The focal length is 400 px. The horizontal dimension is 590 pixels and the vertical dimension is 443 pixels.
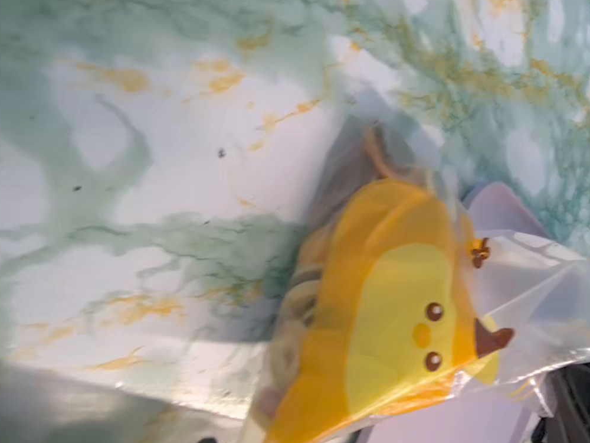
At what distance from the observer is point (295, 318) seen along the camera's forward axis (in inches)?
7.19

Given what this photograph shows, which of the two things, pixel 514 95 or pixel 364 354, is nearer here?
pixel 364 354

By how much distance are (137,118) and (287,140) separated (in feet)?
0.203

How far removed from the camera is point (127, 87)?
16.4cm

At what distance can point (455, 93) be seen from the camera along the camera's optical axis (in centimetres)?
24.6

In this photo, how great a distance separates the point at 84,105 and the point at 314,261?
10.0cm

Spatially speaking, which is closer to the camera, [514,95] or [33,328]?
[33,328]

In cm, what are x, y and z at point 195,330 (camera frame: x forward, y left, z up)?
(19.8, 4.2, -4.7)

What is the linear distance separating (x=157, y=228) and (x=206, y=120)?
46 millimetres

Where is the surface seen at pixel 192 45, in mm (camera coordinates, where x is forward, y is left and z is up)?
(171, 37, 64)

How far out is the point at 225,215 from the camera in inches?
7.58

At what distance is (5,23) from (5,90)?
0.72 inches

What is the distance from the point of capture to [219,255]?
19.5 centimetres

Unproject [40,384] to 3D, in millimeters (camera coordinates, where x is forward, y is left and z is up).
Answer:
(173, 89, -56)

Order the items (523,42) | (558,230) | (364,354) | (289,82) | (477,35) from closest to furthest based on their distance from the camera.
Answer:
(364,354) → (289,82) → (477,35) → (523,42) → (558,230)

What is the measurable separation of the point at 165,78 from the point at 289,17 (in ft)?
0.193

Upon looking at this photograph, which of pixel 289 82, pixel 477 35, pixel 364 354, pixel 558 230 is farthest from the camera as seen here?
pixel 558 230

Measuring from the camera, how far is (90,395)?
0.182m

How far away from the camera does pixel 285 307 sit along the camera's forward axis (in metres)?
0.192

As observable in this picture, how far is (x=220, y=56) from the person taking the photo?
17.6 cm

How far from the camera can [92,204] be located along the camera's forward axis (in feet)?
0.551

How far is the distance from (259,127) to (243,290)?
0.241ft

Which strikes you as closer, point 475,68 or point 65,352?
point 65,352
